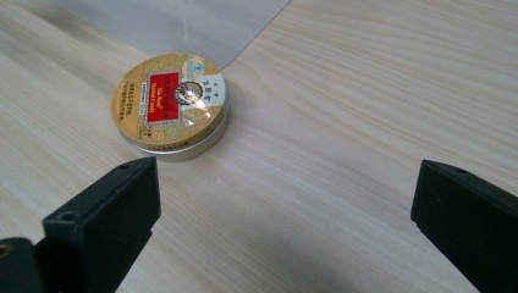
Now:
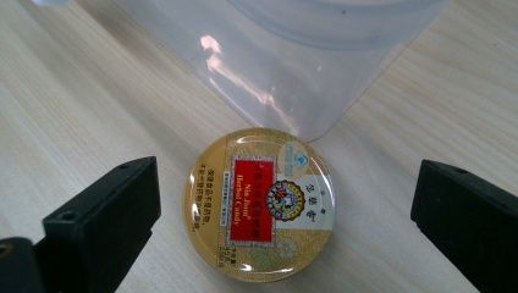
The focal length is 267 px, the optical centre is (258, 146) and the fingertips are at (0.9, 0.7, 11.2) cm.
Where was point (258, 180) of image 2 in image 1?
[167, 84]
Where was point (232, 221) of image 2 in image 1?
[148, 111]
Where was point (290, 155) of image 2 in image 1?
[190, 66]
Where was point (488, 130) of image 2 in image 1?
[351, 45]
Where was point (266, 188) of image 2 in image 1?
[174, 88]
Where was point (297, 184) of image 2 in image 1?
[196, 82]
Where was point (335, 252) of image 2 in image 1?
[241, 138]
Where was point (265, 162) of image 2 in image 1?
[173, 73]
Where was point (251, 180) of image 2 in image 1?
[162, 85]
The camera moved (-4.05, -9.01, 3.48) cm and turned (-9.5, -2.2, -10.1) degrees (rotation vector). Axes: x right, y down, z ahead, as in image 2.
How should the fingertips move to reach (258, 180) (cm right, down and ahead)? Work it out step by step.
Match in image 1: (167, 84)
Lens distortion: small
With the camera's turn undone = (167, 84) rotated by (9.5, 2.2, 10.1) degrees = (190, 21)
Shift in y = 21 - 180 = -159 px
Pixels from centre = 21 - 146 = -125 px
Depth = (focal length * move down - pixels from centre * move ahead) / shift = (267 * (-9.01) - (-125) * 3.48) / (-159) = (-2405.67 - (-435)) / (-159) = -1970.67 / (-159) = 12.4 cm
Right of the camera = (x - centre x) * depth / focal length = (258 - 258) * 12.4 / 267 = 0.0 cm
Down from the camera = (y - centre y) * depth / focal length = (180 - 146) * 12.4 / 267 = 1.6 cm
From the fingertips = (right, down, depth) - fingertips = (0.0, 1.6, 12.4) - (0.9, 0.7, 11.2) = (-0.9, 0.9, 1.2) cm
Is that point where the fingertips would close? maybe
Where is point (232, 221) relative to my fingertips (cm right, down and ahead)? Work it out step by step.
Match in image 1: (148, 111)
Lens distortion: small
With the camera's turn undone = (148, 111) rotated by (9.5, 2.2, 10.1) degrees = (167, 47)
Shift in y = 47 - 221 = -174 px
Pixels from centre = 47 - 146 = -99 px
Depth = (focal length * move down - pixels from centre * move ahead) / shift = (267 * (-9.01) - (-99) * 3.48) / (-174) = (-2405.67 - (-344.52)) / (-174) = -2061.15 / (-174) = 11.8 cm
Right of the camera = (x - centre x) * depth / focal length = (232 - 258) * 11.8 / 267 = -1.1 cm
Down from the camera = (y - centre y) * depth / focal length = (221 - 146) * 11.8 / 267 = 3.3 cm
From the fingertips = (right, down, depth) - fingertips = (-1.1, 3.3, 11.8) - (0.9, 0.7, 11.2) = (-2.0, 2.6, 0.6) cm
Is that point where the fingertips would close? no
